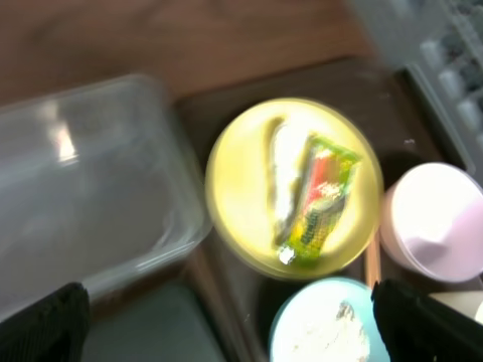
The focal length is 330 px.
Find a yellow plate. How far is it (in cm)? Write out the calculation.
Location: (238, 184)
Endpoints: (294, 99), (294, 278)
Size in pixels = 278 - 99 = 179 px
Actual size: about 18.8 cm
Depth = focal length * actual size / size in pixels = 330 * 18.8 / 179 = 34.7 cm
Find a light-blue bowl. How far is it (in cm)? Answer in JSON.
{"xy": [332, 288], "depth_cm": 31.6}
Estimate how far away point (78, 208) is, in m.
0.30
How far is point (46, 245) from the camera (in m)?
0.29
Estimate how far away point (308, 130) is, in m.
0.37
